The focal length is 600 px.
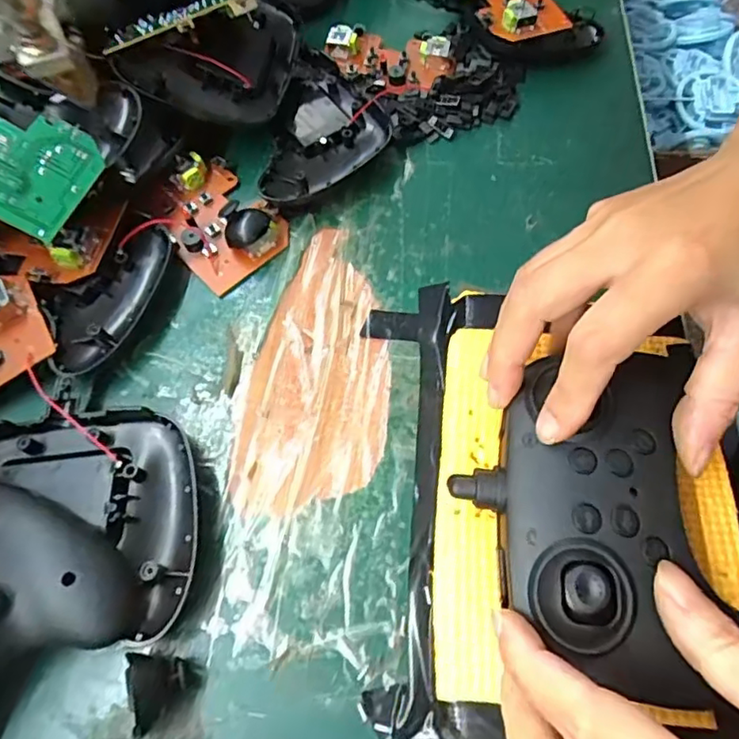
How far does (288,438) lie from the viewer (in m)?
0.288

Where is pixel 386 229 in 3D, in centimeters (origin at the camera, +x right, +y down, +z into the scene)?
(1.0, -8.2, 33.6)

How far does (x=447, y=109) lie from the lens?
1.187 ft

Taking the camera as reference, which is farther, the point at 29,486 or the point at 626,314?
the point at 29,486

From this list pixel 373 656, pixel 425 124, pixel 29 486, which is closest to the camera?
pixel 373 656

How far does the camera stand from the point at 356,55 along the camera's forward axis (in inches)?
15.36

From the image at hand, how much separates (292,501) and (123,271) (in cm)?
15.4

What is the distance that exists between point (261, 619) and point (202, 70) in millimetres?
291

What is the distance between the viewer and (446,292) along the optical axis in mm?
314

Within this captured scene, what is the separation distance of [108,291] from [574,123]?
295 mm

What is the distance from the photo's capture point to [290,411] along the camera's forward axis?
29.4 centimetres

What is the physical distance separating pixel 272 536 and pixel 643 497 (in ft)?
0.493

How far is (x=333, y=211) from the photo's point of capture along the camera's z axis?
1.123 ft

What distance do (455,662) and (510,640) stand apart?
0.043 m

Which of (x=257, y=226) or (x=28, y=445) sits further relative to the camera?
(x=257, y=226)

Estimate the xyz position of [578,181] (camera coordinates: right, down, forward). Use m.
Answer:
(0.127, -0.114, 0.342)

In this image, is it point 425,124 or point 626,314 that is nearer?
point 626,314

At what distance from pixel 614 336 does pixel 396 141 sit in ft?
0.721

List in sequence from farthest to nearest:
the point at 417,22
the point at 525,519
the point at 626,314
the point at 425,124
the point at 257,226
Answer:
the point at 417,22 → the point at 425,124 → the point at 257,226 → the point at 525,519 → the point at 626,314

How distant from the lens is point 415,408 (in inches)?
11.36

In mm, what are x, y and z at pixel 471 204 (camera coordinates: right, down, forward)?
(61, -98, 339)

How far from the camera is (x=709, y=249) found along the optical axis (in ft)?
0.609

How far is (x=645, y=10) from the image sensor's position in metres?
0.851
